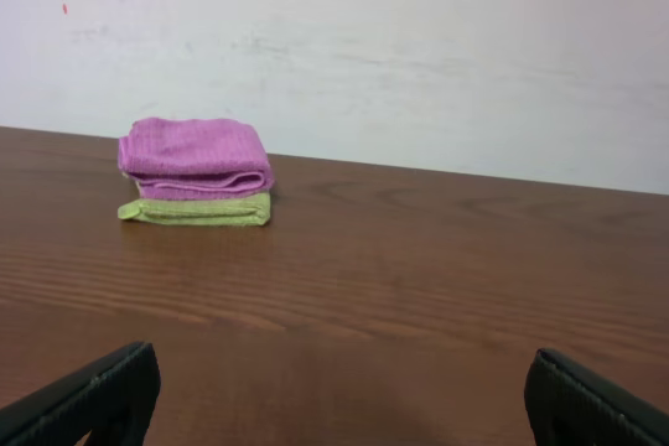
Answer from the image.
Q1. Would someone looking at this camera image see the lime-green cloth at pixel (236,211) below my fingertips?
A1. no

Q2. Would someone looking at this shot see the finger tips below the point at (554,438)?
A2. no

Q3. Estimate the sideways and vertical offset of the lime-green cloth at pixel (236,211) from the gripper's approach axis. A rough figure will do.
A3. 11cm to the left, 11cm down

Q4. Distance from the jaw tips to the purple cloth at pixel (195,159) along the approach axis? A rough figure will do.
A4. 35cm

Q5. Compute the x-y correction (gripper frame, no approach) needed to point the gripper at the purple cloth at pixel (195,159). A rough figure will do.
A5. 16cm to the left, 6cm down

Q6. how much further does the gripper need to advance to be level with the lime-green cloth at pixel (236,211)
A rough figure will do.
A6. 33cm

